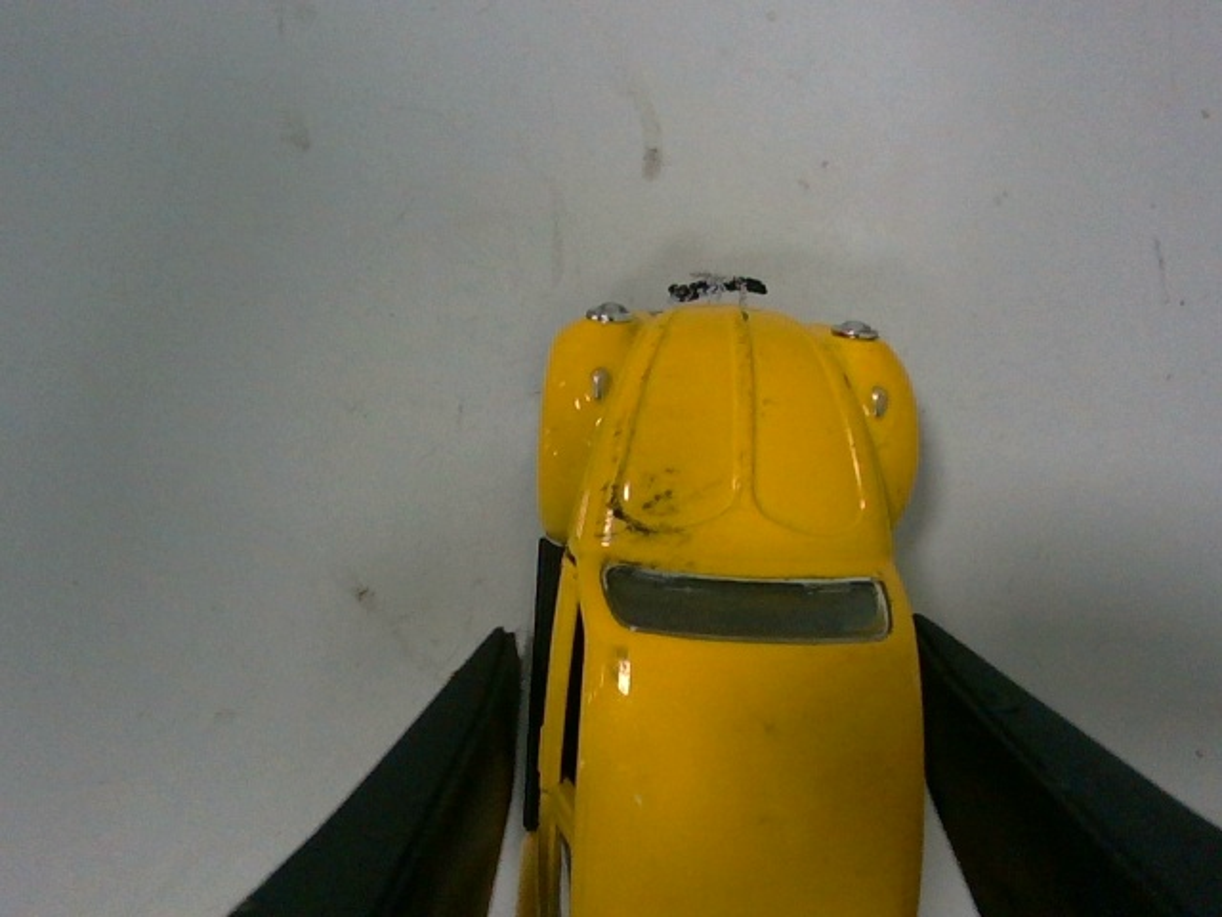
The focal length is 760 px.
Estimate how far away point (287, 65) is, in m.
0.116
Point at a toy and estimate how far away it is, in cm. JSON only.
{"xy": [722, 726], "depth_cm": 7.8}
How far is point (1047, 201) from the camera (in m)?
0.129
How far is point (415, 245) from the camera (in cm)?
11.5
